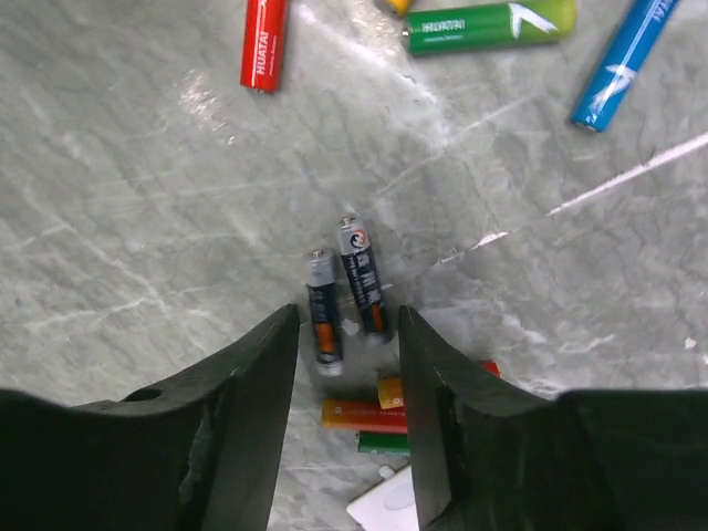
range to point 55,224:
14.1 cm.
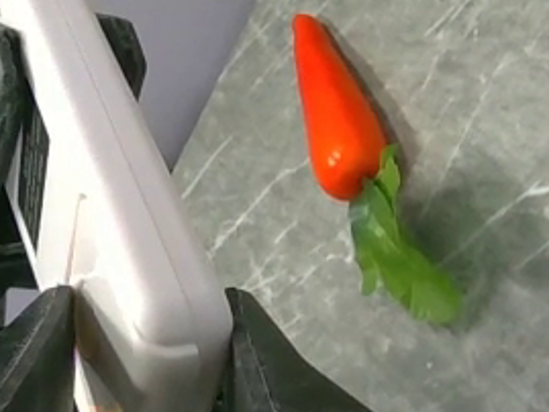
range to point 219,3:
69.6 cm.
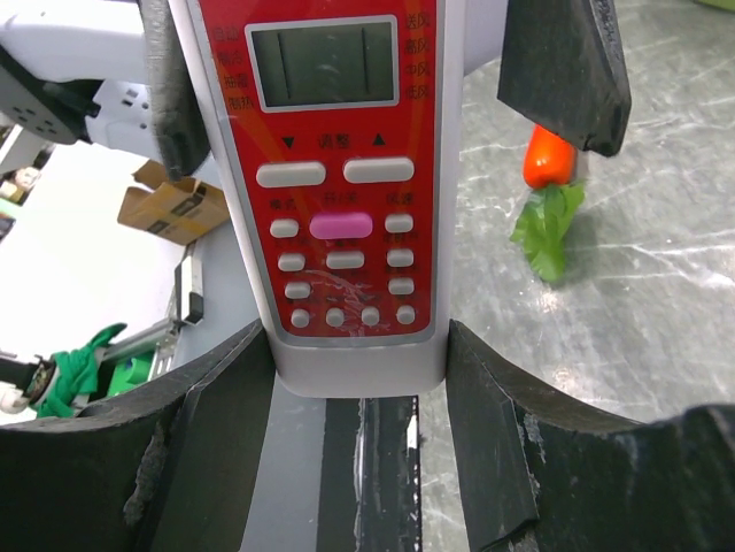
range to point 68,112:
37.0 cm.
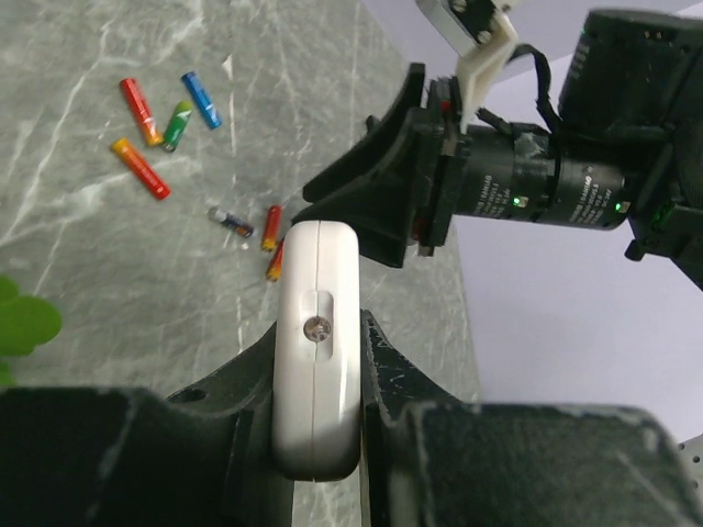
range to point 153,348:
25.9 cm.
